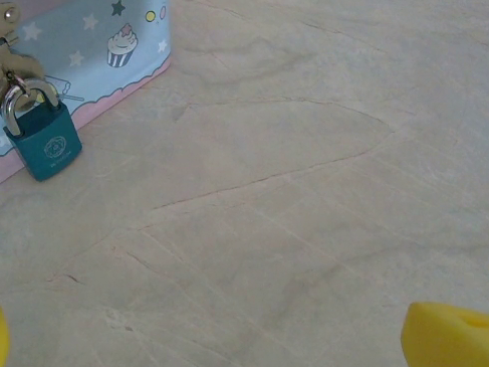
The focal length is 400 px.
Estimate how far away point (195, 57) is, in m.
0.213
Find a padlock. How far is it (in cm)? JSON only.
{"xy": [44, 139], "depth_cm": 15.2}
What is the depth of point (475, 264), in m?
0.149
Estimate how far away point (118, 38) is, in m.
0.168
